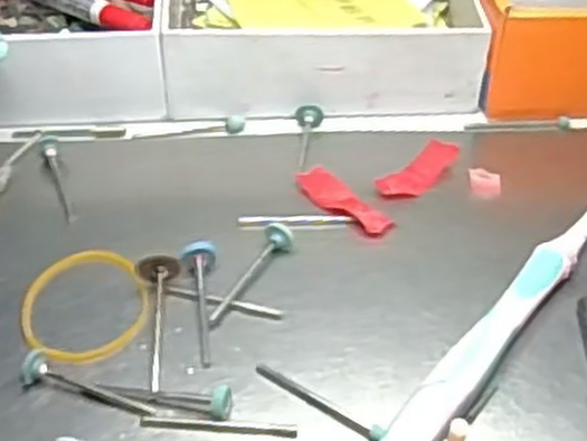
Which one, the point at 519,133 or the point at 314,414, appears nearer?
the point at 314,414

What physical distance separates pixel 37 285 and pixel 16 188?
52 millimetres

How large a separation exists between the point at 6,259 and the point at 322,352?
11.2 centimetres

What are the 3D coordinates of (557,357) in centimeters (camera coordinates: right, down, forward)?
(8.3, 4.3, 27.0)

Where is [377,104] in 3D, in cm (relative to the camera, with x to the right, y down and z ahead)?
(3.5, -4.8, 36.2)

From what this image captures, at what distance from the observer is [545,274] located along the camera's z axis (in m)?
0.28

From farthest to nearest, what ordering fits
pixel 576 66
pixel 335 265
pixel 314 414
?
pixel 576 66 → pixel 335 265 → pixel 314 414

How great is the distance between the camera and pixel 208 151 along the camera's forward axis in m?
0.35

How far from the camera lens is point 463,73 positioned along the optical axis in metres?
0.35

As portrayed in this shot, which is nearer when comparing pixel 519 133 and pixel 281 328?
pixel 281 328

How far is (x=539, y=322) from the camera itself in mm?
279

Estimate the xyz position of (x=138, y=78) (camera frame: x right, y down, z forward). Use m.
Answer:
(-0.061, -0.056, 0.350)

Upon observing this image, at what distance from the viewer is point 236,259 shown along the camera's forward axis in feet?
0.98

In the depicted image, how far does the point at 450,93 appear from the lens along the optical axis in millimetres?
363

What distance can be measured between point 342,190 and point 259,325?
0.07 meters

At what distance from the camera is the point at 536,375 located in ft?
0.87

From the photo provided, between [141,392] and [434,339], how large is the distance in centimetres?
9.0

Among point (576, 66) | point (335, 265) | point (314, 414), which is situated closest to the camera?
point (314, 414)

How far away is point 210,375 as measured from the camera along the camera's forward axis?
10.41 inches

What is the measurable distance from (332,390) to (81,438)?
0.235 ft

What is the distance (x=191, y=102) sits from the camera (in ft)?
1.17
